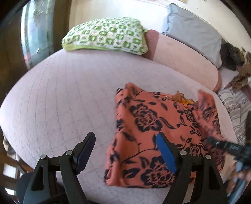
The distance between the camera and the pink bolster at x=185, y=56 comes out to 50 centimetres.
The straight-line distance between the surface at x=107, y=70 and the pink bolster at x=185, y=56 is 55 centimetres.
The image puts the pale quilted couch seat at x=70, y=97 at a depth of 23 centimetres.
The camera sees the surface at x=100, y=123 at a depth of 20 centimetres.
The distance from the camera to the surface at x=167, y=170 is 14 centimetres.
Looking at the surface at x=161, y=177 and the surface at x=178, y=39, what sits nearer the lens is the surface at x=161, y=177.
